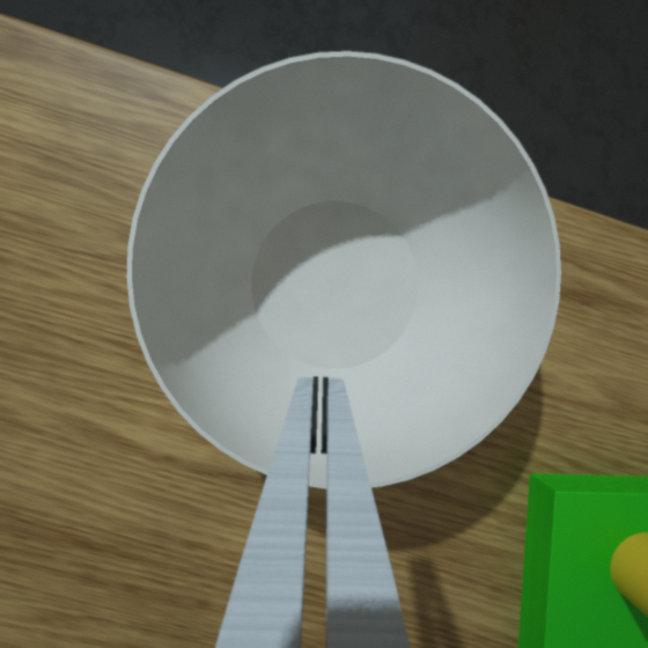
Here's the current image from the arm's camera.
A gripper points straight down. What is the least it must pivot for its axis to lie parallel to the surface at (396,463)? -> 5 deg
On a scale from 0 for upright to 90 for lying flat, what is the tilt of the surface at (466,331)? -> 35 deg
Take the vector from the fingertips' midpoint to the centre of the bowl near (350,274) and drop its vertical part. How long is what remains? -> 0.036 m
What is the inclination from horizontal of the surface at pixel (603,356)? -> 0 deg
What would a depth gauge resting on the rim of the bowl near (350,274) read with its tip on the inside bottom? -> 0.069 m
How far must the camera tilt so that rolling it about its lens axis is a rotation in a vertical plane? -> 86 deg
